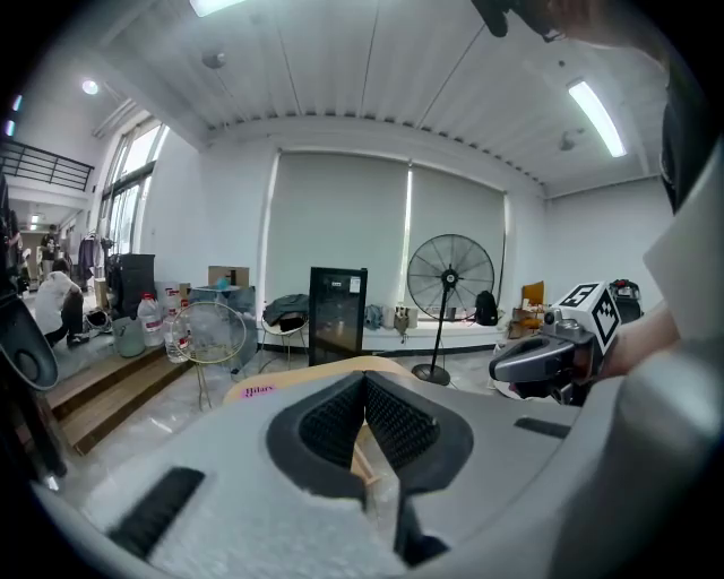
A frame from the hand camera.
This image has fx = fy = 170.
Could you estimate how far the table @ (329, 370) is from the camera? About 0.97 m.
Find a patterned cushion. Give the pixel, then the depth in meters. No patterned cushion in this image.
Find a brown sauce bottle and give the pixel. Not visible.
